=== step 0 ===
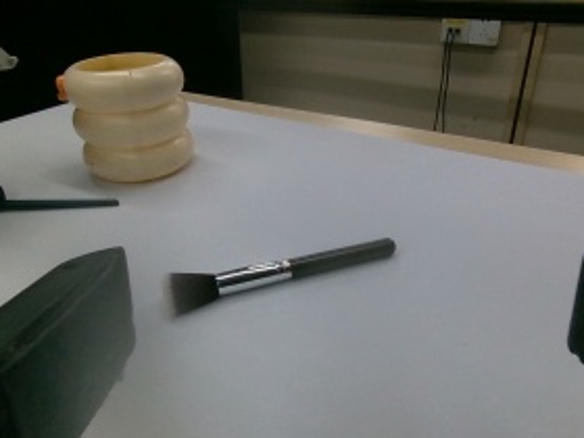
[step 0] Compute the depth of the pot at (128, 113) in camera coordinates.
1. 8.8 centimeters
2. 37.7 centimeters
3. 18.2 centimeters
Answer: 2
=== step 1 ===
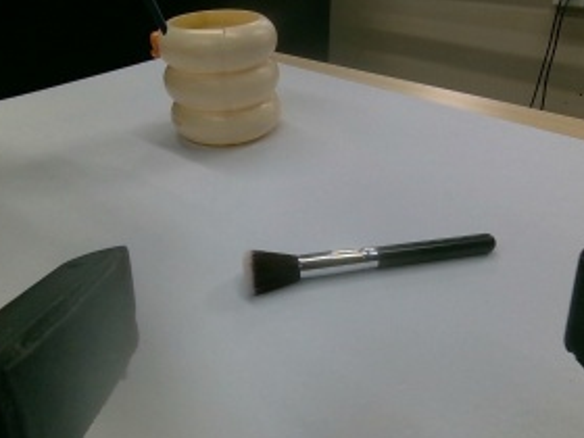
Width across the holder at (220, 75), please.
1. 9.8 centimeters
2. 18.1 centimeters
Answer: 1
